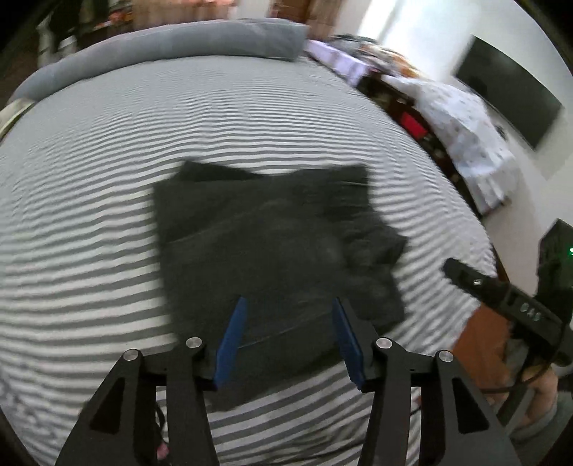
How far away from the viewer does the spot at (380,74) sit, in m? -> 1.289m
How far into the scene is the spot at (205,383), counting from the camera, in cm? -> 6.0cm
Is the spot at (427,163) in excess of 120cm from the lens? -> no
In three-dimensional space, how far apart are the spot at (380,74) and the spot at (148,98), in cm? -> 174.0cm
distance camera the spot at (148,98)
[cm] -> 35.9cm
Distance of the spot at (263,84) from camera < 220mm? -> no
